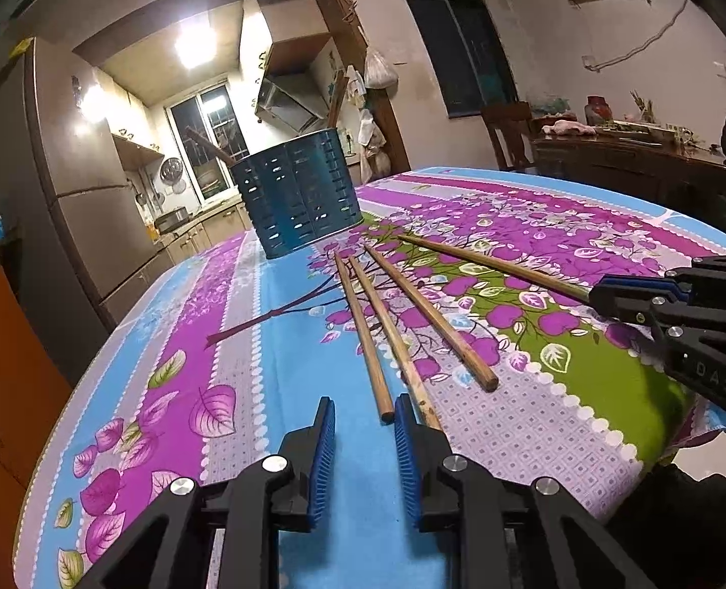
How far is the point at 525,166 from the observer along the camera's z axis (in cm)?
176.9

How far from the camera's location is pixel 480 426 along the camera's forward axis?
0.365ft

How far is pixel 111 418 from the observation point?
0.189m

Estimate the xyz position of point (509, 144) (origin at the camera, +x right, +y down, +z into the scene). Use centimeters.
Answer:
(94.9, -100.5, 171.5)

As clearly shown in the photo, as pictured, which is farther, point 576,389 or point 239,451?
point 239,451

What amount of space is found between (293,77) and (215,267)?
2231 millimetres

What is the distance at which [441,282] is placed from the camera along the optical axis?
22.1 cm

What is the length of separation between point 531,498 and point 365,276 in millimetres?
220

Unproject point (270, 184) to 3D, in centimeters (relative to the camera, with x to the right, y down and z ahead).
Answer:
(-11.7, -14.3, 36.8)

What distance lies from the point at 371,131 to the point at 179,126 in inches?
106.77

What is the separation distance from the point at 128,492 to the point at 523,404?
8.66 inches

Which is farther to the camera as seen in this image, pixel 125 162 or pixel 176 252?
pixel 125 162

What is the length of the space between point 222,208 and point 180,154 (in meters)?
1.000

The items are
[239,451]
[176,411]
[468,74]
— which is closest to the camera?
[239,451]

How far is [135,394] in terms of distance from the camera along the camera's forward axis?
0.211 m

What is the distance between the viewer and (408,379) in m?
0.142

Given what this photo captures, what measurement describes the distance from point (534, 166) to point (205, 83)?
11.302ft

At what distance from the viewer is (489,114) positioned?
1.639m

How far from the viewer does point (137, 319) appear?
1.360 ft

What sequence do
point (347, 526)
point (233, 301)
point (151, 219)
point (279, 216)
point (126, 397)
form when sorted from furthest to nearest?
point (151, 219) → point (279, 216) → point (233, 301) → point (126, 397) → point (347, 526)

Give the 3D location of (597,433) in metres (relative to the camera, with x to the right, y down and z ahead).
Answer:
(0.091, 0.051, 0.086)

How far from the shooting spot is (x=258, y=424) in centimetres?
14.8

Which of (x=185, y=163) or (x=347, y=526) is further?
(x=185, y=163)
